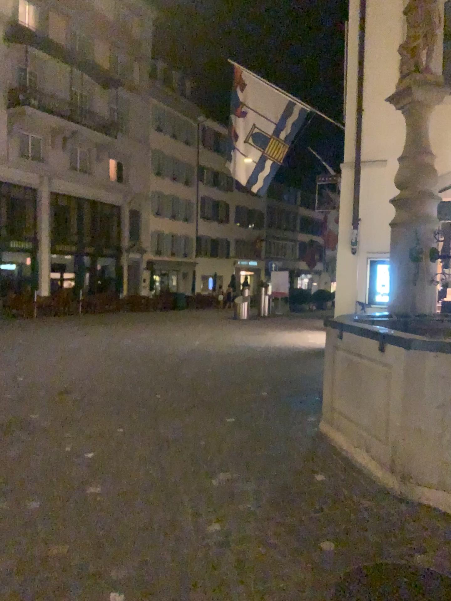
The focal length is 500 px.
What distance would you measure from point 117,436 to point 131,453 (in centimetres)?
37

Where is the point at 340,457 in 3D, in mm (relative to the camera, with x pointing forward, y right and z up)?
(4180, 961, -1358)

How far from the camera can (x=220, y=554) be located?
2891 mm

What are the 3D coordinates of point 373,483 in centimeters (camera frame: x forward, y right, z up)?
(369, 109, -139)

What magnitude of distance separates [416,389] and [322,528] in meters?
1.11

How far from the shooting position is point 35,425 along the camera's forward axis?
4.79 m

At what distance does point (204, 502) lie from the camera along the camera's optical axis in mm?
3475

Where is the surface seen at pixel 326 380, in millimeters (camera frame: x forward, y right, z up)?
(4816, 973, -825)

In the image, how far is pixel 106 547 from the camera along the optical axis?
2.92 metres

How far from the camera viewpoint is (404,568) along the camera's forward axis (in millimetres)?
2699

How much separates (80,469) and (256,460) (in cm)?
141

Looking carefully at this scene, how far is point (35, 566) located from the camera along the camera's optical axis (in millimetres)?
2695

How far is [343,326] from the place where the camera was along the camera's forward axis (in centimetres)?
455

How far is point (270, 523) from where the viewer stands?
3188mm

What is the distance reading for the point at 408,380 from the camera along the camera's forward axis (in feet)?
11.5
